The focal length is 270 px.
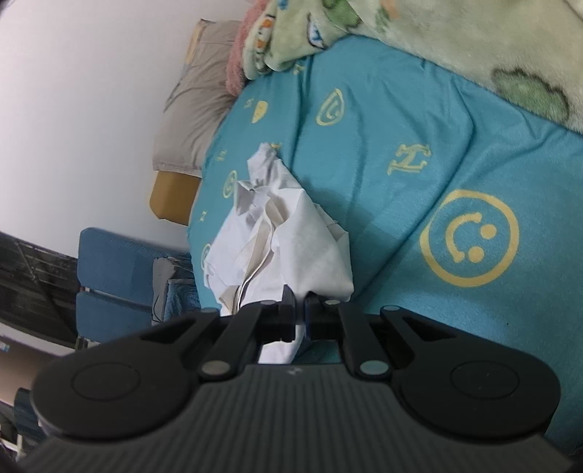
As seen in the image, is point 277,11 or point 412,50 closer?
point 412,50

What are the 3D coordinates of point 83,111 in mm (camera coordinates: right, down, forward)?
(-964, -516, 859)

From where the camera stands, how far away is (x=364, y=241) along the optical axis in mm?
244

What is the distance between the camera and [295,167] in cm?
42.1

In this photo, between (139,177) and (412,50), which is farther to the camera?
(139,177)

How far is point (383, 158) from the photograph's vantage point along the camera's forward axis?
272 mm

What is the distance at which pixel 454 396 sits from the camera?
41 mm

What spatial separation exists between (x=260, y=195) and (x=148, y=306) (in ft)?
4.380

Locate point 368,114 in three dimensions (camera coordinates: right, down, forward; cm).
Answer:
(9.1, -14.1, 31.7)

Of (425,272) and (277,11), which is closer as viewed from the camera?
(425,272)

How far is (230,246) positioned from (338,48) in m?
0.391

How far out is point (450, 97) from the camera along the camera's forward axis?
0.211m

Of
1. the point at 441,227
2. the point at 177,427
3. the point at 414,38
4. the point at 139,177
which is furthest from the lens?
the point at 139,177

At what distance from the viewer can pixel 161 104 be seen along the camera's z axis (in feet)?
3.313

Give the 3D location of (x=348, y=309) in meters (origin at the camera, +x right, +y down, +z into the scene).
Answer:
(0.019, 0.031, 0.095)

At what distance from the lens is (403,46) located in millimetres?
248

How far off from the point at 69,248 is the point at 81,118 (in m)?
0.691

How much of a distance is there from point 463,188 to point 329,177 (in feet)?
0.606

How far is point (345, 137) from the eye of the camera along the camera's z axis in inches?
13.36

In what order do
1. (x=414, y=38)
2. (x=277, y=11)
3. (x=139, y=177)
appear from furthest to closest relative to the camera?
(x=139, y=177), (x=277, y=11), (x=414, y=38)

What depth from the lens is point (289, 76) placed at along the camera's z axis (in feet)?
1.826

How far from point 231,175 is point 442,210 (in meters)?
0.564

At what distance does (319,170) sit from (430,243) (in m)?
0.211
